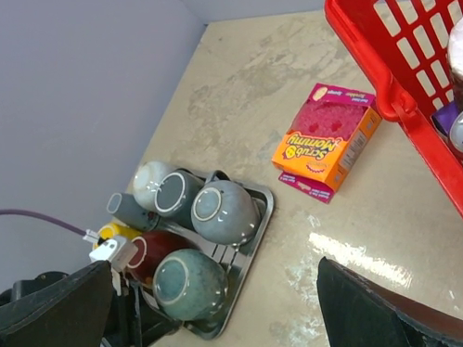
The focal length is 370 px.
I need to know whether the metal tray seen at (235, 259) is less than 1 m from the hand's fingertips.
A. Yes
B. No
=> A
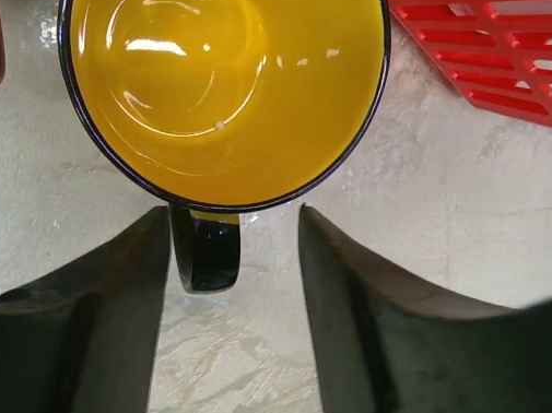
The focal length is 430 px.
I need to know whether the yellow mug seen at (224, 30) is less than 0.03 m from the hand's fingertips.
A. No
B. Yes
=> A
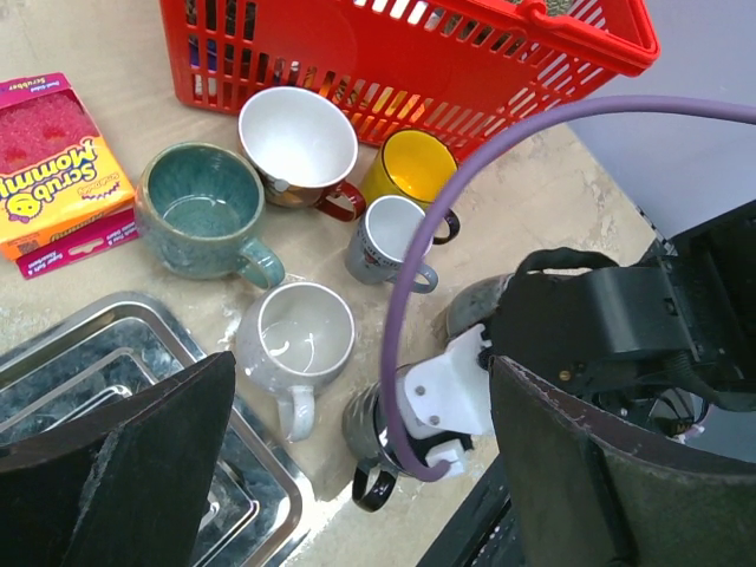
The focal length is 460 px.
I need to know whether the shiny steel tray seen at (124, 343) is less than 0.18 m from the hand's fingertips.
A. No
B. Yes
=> A
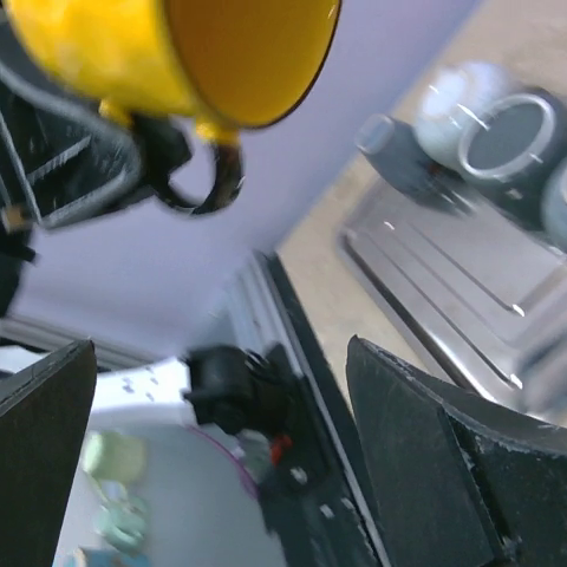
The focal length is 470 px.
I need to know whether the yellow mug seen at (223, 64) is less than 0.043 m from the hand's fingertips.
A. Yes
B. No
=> B
